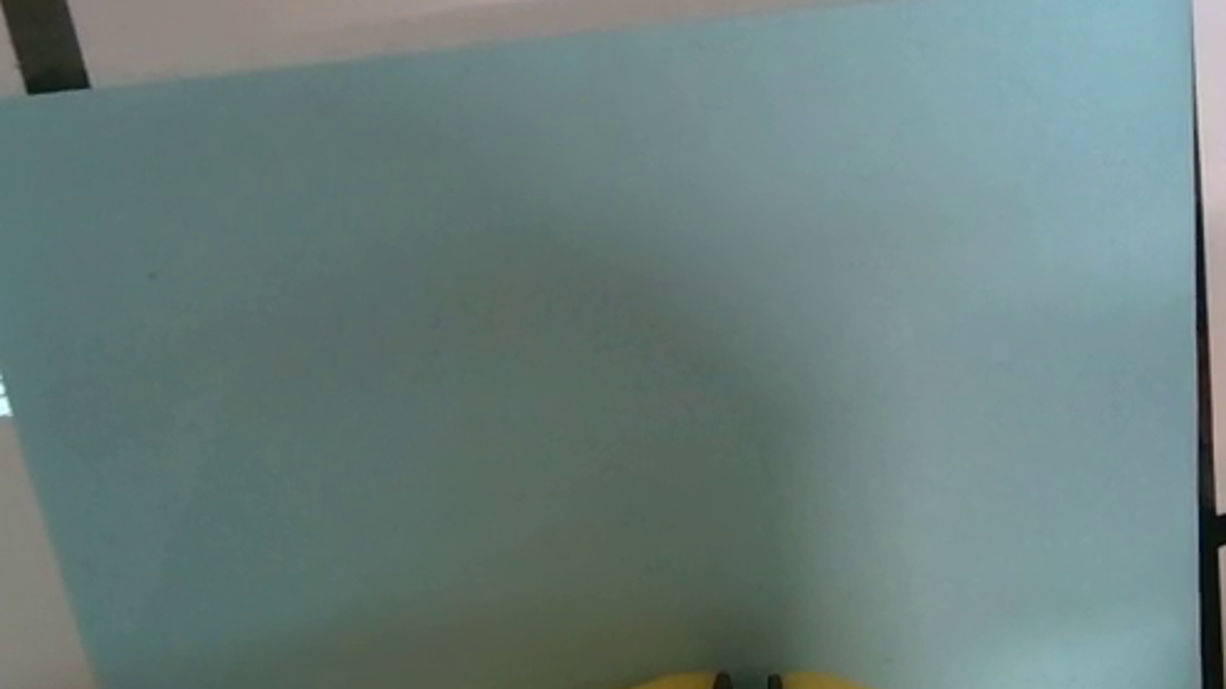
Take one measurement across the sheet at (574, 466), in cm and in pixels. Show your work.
Physical span ~ 10.7 cm
Edge pixels: (51, 526), (1195, 395)
Span in the image = sqrt((1195 - 51)**2 + (526 - 395)**2) = 1151 px
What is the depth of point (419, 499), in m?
0.079
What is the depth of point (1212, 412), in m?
0.109
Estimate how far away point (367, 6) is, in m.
0.074
